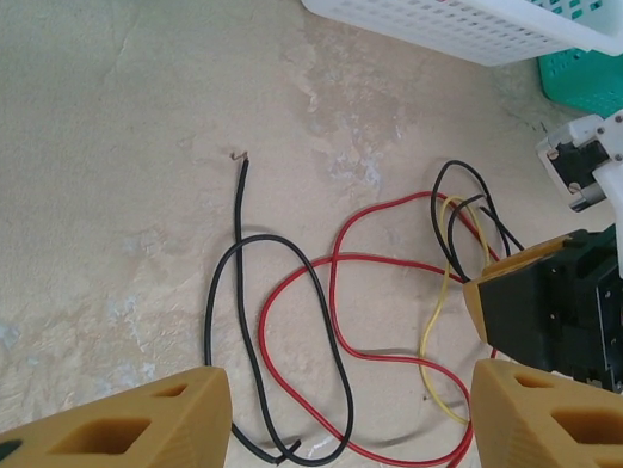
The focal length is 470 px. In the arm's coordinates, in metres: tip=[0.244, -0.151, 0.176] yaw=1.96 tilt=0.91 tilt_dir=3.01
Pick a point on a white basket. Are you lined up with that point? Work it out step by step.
White basket: pixel (560, 0)
Where the gripper would land if lowered vertically: (164, 366)
Offset right in the image ≈ 0.256 m
Offset up in the image ≈ 0.282 m
Image right, in the arm's axes = (cos(yaw), sin(yaw)) = (cos(1.96), sin(1.96)) = (-0.379, 0.925)
Image up, in the arm's axes = (-sin(yaw), cos(yaw)) = (-0.925, -0.379)
Move = offset right · image right + offset up · image up = 0.256 · (-0.379, 0.925) + 0.282 · (-0.925, -0.379) = (-0.358, 0.130) m
Target = tip + move = (0.244, -0.151) + (-0.358, 0.130) = (-0.114, -0.021) m
Length of the move = √((-0.358)² + 0.130²) = 0.381 m
Lined up (within 0.02 m)? 0.381 ≥ 0.02, so no
